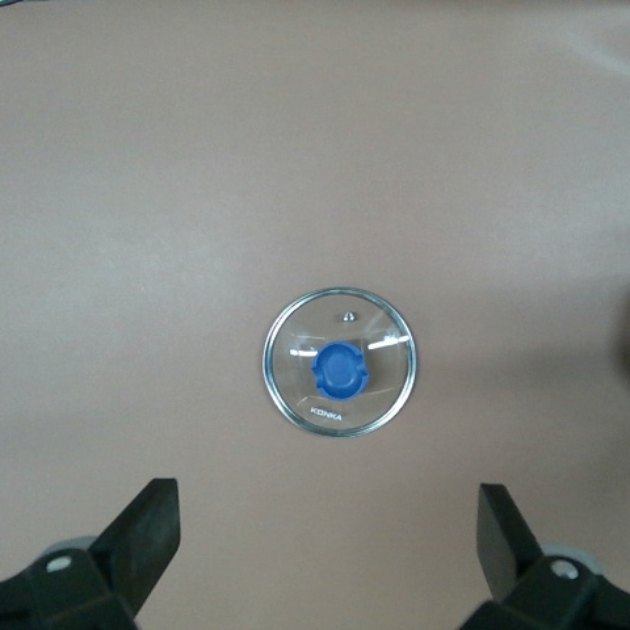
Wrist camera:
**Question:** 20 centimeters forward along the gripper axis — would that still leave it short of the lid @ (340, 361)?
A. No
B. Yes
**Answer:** B

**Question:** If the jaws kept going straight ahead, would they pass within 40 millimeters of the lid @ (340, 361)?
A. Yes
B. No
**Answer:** A

